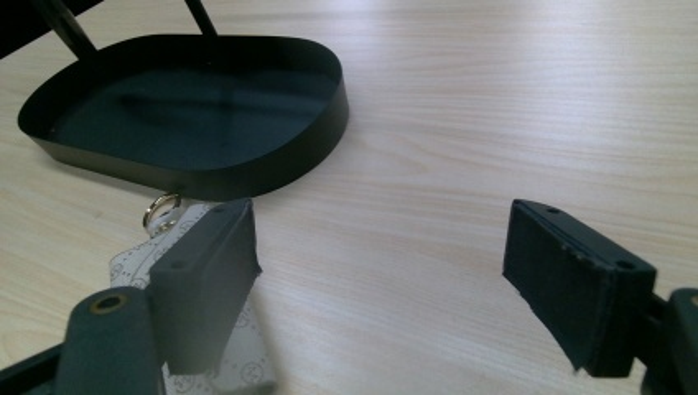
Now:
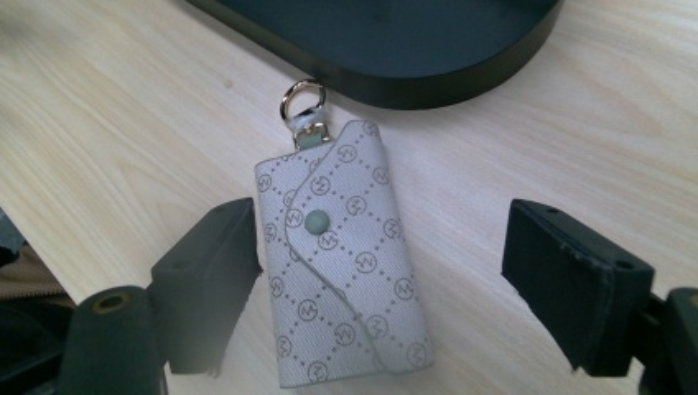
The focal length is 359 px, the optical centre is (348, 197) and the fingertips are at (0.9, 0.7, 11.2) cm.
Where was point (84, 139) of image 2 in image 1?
out of view
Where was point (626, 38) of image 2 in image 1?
[392, 124]
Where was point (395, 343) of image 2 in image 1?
[230, 364]
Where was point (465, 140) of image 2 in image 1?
[295, 207]
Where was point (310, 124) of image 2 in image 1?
[165, 222]
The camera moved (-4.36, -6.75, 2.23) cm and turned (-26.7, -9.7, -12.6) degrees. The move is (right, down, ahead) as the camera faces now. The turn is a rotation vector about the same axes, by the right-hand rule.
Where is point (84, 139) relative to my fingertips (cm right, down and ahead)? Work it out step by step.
Match in image 1: out of view, so can't triangulate
Estimated depth ≈ 23.2 cm
Right of the camera = (x - centre x) × depth / focal length = (84 - 348) × 23.2 / 359 = -17.1 cm
Down from the camera = (y - centre y) × depth / focal length = (139 - 197) × 23.2 / 359 = -3.7 cm
Offset = (right, down, depth) - fingertips = (-17.1, -3.7, 23.2) - (0.9, 0.7, 11.2) = (-18.0, -4.4, 12.0) cm
Between the fingers? no
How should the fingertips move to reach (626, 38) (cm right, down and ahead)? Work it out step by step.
Match in image 1: (392, 124)
Lens distortion: small
Without the rotation = (392, 124) rotated by (26.7, 9.7, 12.6) degrees = (517, -69)
Parallax in x = 517 - 626 = -109 px
Pixels from centre = 517 - 348 = 169 px
Depth = (focal length × move right - pixels from centre × move ahead) / parallax = (359 × (-4.36) - 169 × 2.23) / (-109) = (-1565.24 - 376.87) / (-109) = -1942.11 / (-109) = 17.8 cm
Right of the camera ≈ 13.9 cm
Down from the camera ≈ -8.0 cm
Offset = (right, down, depth) - fingertips = (13.9, -8.0, 17.8) - (0.9, 0.7, 11.2) = (13.0, -8.7, 6.6) cm
Between the fingers? no
